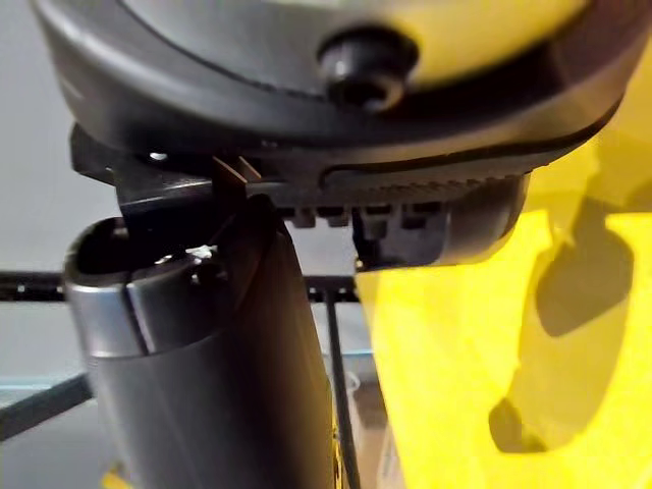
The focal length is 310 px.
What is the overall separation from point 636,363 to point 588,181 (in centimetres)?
5.8

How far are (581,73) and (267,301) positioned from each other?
72mm

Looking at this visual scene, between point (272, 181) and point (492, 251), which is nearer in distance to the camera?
point (272, 181)

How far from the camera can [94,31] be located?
0.049 metres

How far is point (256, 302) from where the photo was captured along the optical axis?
0.192ft

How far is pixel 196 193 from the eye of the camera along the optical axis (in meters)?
0.066

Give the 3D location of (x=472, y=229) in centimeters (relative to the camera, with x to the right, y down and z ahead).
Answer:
(5.3, -0.7, 11.7)

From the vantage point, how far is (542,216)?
0.388 ft

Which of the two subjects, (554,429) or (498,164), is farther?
(554,429)

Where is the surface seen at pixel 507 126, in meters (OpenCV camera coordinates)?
(0.034, -0.024, 0.060)

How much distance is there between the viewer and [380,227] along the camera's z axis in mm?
114

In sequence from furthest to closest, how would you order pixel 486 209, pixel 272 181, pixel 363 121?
1. pixel 486 209
2. pixel 272 181
3. pixel 363 121

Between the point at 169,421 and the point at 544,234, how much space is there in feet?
0.430

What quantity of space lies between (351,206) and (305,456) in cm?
6.6

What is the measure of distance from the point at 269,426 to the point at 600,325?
0.105 metres

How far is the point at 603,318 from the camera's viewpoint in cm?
9.7

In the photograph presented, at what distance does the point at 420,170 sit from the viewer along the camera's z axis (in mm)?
72

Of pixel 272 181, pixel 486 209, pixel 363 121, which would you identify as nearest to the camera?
pixel 363 121

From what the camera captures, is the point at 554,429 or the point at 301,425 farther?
the point at 554,429

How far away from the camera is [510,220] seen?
118 millimetres

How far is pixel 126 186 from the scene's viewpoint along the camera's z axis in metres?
0.067

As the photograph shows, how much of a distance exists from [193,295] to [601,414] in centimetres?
12.6

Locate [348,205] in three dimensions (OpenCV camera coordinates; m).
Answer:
(0.005, -0.013, 0.092)
